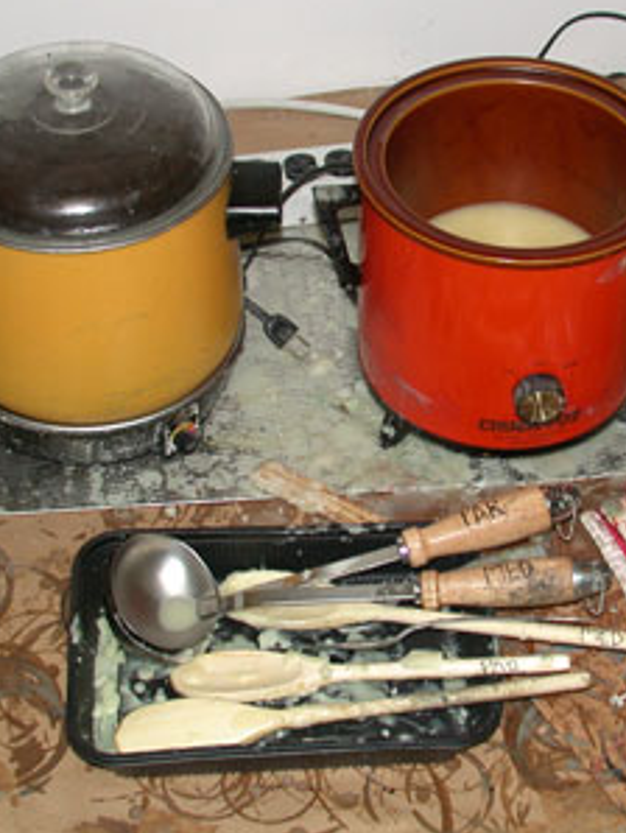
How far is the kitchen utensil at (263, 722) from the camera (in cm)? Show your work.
Edges: (122, 722), (586, 689)
True size ≈ 32.4 cm
Size in pixels = √((586 - 122)² + (722 - 689)²) = 465 px
Focal length ≈ 1350 px
Depth = focal length · true size / size in pixels = 1350 · 32.4 / 465 = 94.1 cm
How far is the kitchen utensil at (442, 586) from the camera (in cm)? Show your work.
Edges: (233, 593), (606, 591)
True size ≈ 27.6 cm
Size in pixels = √((606 - 233)² + (593 - 591)²) = 373 px
Depth = focal length · true size / size in pixels = 1350 · 27.6 / 373 = 99.9 cm
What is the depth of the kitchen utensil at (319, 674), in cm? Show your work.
Edges: (169, 671), (564, 671)
True size ≈ 28.4 cm
Size in pixels = 564 - 169 = 395 px
Depth = focal length · true size / size in pixels = 1350 · 28.4 / 395 = 97.1 cm
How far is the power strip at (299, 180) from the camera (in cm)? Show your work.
Edges: (232, 192), (353, 182)
True size ≈ 12.3 cm
Size in pixels = √((353 - 232)² + (192 - 182)²) = 121 px
Depth = focal length · true size / size in pixels = 1350 · 12.3 / 121 = 137.2 cm
